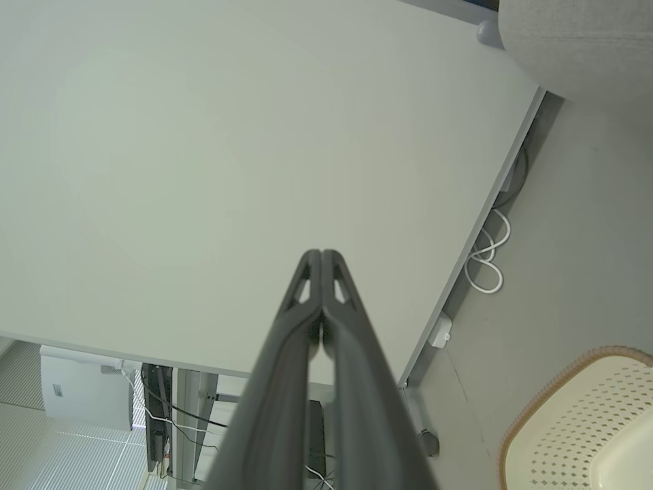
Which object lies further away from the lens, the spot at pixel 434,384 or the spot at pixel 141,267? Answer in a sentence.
The spot at pixel 434,384 lies farther out.

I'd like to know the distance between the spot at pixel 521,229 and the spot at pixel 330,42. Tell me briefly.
22.2 inches

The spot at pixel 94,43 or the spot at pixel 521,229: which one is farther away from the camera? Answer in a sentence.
The spot at pixel 521,229 sits farther back.

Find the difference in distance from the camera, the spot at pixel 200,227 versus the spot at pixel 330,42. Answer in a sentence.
The spot at pixel 200,227 sits 6.2 inches further back.

